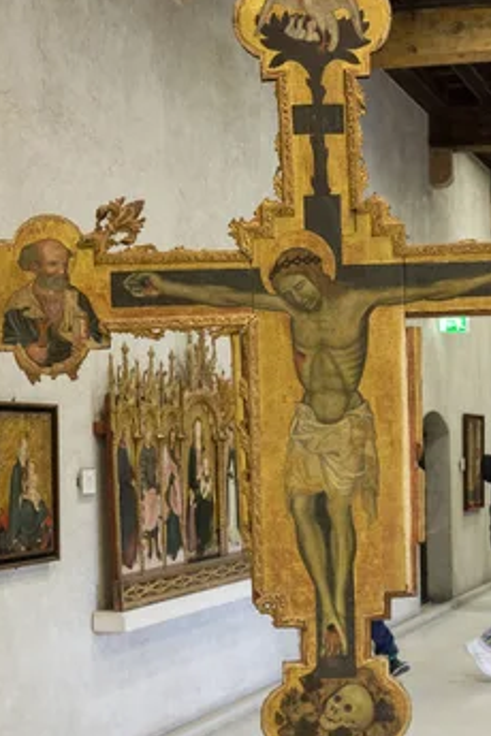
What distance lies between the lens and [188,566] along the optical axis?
7953 millimetres

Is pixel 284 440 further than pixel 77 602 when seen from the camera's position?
No

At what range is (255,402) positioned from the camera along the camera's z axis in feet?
13.3

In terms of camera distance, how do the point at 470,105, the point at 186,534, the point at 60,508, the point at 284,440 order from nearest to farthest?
the point at 284,440 < the point at 60,508 < the point at 186,534 < the point at 470,105

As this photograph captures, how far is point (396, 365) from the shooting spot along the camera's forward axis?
408 cm

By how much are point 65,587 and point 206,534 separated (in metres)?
1.59

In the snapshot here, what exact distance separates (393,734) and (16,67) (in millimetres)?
3772

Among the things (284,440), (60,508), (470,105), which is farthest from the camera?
(470,105)

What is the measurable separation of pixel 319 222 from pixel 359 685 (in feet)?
4.42

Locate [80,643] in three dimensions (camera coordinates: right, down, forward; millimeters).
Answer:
(-811, 1347, 6870)

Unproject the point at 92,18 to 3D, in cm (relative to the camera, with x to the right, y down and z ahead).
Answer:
(-76, -176, 725)

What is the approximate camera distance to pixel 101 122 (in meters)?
7.28

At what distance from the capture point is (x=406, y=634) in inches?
482

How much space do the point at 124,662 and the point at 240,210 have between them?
3153 mm

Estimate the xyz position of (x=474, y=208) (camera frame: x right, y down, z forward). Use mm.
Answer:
(2720, -1895, 16758)

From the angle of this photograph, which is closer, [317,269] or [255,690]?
[317,269]

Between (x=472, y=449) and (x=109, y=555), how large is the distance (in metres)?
9.46

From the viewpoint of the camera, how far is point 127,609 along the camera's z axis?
7.09m

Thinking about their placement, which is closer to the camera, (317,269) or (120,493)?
(317,269)

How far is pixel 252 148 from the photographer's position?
9357 mm

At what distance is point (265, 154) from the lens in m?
9.65

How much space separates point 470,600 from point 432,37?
6.66 meters

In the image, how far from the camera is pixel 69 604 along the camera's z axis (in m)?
6.79
